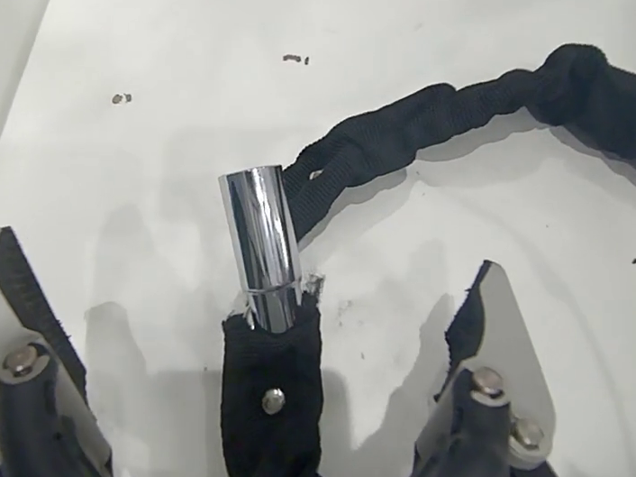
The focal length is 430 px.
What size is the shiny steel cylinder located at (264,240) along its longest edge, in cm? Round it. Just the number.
4
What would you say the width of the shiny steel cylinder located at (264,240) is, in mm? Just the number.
17
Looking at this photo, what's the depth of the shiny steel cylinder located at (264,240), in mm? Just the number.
117
